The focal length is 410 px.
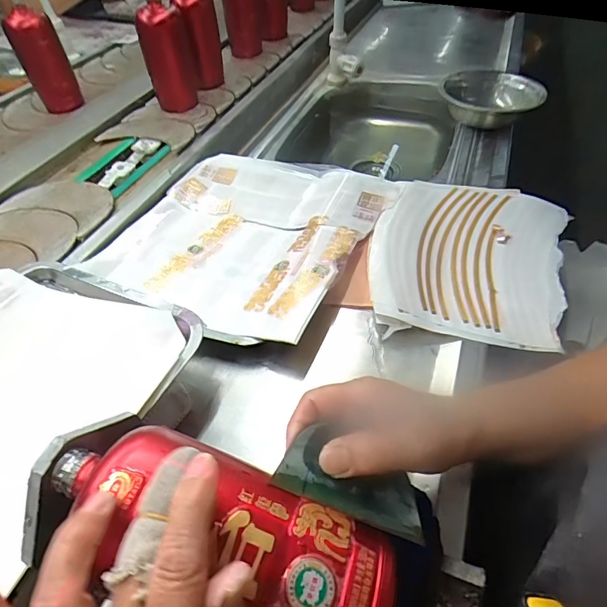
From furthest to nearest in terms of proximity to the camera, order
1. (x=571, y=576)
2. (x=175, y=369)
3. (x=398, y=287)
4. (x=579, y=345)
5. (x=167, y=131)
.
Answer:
(x=579, y=345)
(x=167, y=131)
(x=398, y=287)
(x=175, y=369)
(x=571, y=576)

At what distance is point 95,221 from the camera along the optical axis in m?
0.56

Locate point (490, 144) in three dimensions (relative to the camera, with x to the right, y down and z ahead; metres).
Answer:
(0.293, -0.248, 0.645)

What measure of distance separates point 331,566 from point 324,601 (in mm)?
14

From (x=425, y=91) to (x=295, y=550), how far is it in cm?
96.6

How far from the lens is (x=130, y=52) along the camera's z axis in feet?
3.55

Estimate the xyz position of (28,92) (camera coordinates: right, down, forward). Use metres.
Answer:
(-0.569, -0.436, 0.831)

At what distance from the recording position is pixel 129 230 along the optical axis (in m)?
0.56

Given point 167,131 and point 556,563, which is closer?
point 556,563

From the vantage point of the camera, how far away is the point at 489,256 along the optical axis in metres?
0.48

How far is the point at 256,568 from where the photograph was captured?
18.9cm

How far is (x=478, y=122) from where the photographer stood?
0.67 m

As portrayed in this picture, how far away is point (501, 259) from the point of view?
18.70 inches

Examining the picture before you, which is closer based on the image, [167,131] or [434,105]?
[167,131]

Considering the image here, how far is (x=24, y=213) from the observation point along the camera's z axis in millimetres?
602

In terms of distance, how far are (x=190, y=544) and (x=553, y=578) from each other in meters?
0.17

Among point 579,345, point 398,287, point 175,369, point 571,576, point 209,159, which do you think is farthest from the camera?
point 579,345

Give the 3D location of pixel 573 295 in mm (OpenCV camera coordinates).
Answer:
(579, -18, 894)

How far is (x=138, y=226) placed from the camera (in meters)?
0.57

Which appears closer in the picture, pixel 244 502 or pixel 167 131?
pixel 244 502

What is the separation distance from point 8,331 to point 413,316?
41.4cm

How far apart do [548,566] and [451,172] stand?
0.54 meters

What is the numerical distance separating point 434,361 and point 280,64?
0.84 metres
